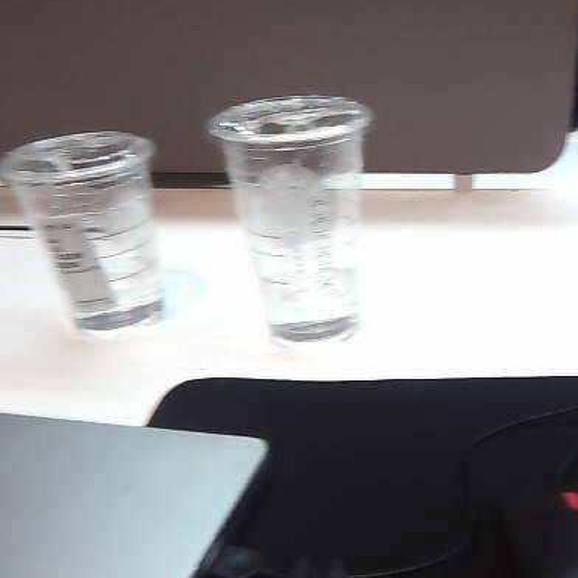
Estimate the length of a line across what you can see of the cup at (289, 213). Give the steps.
Real size ~ 15.6 cm
Endpoints: (289, 96), (289, 344)
Size in the image = 344 - 96 = 248 px
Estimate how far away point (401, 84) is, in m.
0.67
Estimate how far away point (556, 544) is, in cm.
25.6
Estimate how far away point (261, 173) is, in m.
0.38
